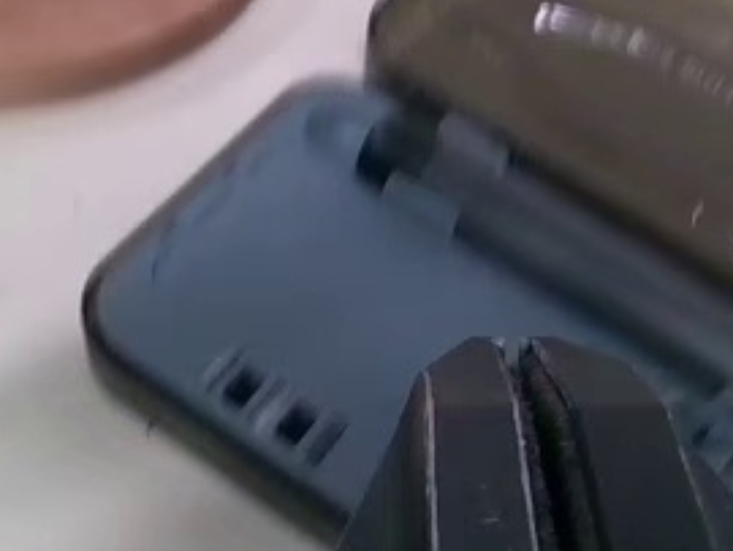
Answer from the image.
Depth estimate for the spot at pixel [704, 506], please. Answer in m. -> 0.068
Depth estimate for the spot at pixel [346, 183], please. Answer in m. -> 0.211
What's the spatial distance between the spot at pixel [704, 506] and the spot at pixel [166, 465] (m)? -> 0.128
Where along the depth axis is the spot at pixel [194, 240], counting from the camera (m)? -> 0.196
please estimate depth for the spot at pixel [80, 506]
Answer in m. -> 0.175
